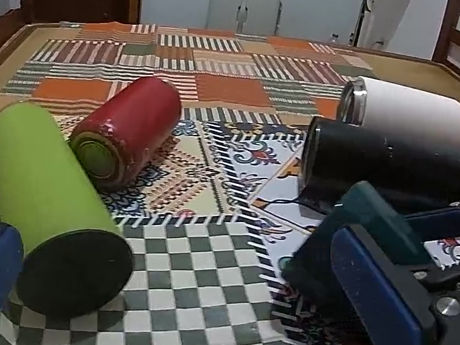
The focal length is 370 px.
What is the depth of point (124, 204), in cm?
27.7
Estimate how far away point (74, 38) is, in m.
1.199
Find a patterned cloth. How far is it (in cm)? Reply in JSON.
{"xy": [152, 335], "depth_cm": 17.7}
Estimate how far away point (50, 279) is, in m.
0.162
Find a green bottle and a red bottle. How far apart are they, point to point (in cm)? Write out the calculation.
Green bottle: pixel (49, 196), depth ~ 18.3 cm
Red bottle: pixel (128, 130), depth ~ 27.5 cm
Difference across the image ~ 4.4 cm
Depth difference = 27.5 - 18.3 = 9.2 cm
Distance = sqrt(difference across the image**2 + depth difference**2) = sqrt(4.4**2 + 9.2**2) = 10.2 cm
